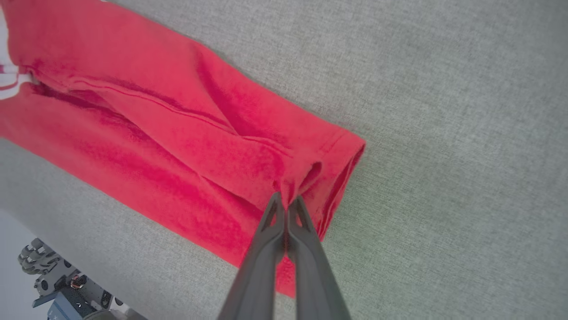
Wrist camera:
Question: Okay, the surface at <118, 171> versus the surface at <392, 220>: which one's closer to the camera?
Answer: the surface at <392, 220>

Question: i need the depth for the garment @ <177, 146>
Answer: around 0.15 m

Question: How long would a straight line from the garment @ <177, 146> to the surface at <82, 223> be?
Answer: around 0.15 m

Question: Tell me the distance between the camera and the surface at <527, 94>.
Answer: around 0.13 m

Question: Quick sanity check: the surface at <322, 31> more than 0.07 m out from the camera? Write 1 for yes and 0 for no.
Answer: 1

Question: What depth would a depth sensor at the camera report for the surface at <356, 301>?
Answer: around 0.15 m

